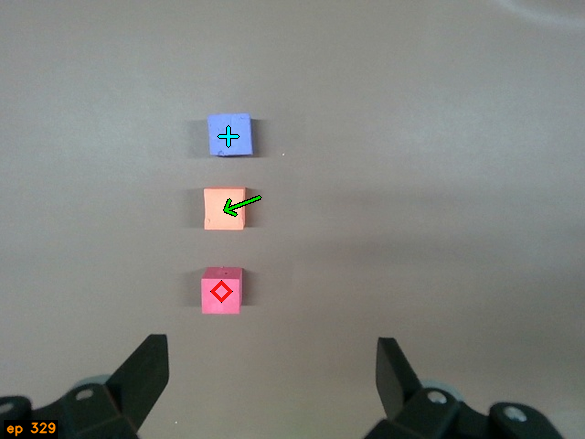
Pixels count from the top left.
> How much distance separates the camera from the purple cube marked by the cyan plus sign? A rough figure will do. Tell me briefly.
21 in or so.
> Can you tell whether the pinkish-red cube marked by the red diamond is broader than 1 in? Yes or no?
yes
